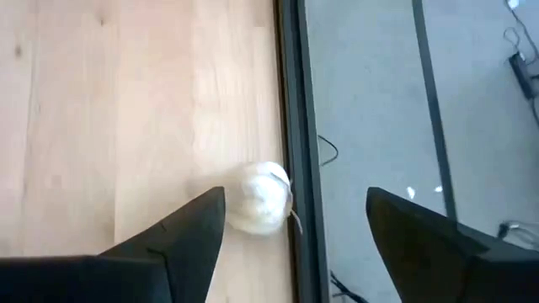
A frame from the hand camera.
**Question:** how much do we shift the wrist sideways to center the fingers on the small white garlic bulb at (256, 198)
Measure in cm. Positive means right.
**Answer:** -1.9

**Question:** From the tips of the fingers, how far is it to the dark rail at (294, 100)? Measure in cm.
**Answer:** 10.4

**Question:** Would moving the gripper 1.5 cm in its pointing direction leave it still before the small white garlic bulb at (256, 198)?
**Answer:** Yes

